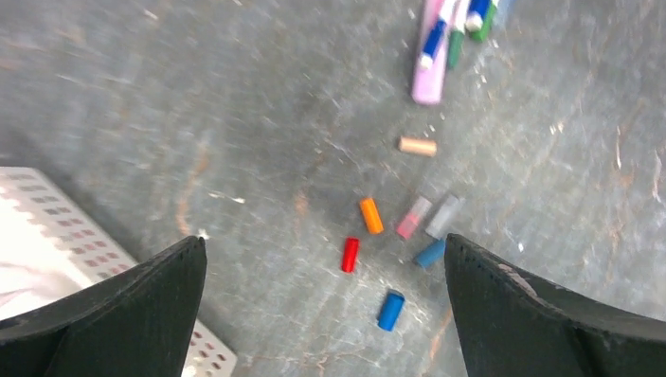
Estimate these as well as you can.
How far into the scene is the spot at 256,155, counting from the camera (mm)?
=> 372 mm from the camera.
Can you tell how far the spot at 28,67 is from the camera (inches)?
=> Around 14.8 in.
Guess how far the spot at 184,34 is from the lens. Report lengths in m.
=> The spot at 184,34 sits about 0.368 m away.
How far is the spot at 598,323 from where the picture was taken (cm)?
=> Close to 7.2 cm.
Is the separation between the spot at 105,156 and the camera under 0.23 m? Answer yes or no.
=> no
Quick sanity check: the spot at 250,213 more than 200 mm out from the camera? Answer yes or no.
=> yes
